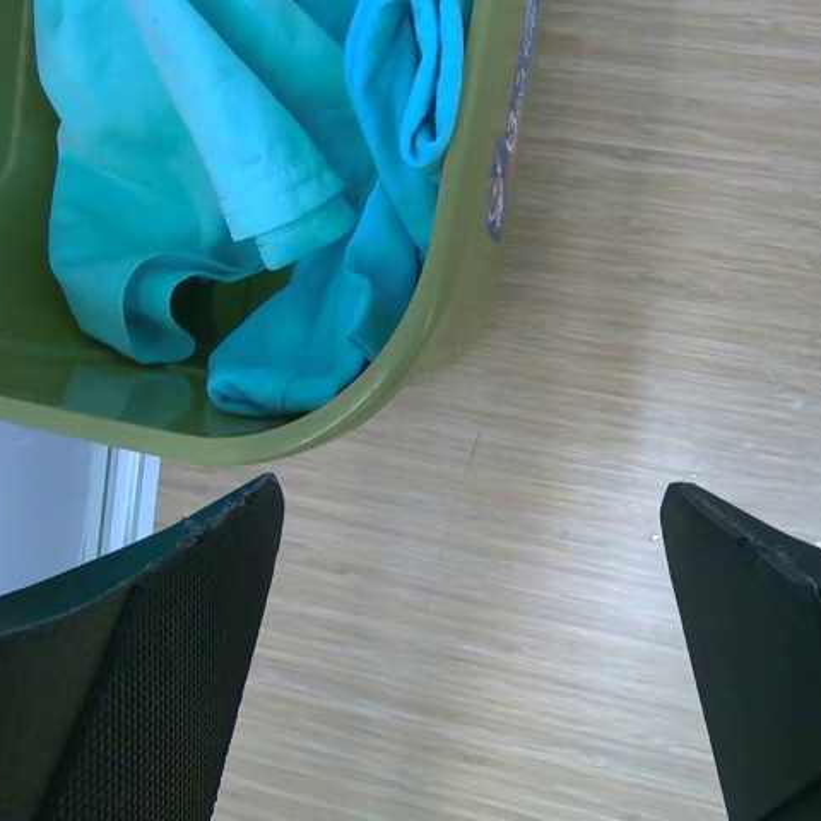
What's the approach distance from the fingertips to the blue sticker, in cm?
Approximately 14.6 cm.

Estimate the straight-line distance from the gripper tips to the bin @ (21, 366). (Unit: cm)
Approximately 22.3 cm.

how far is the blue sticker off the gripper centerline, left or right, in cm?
Right 0.6 cm.

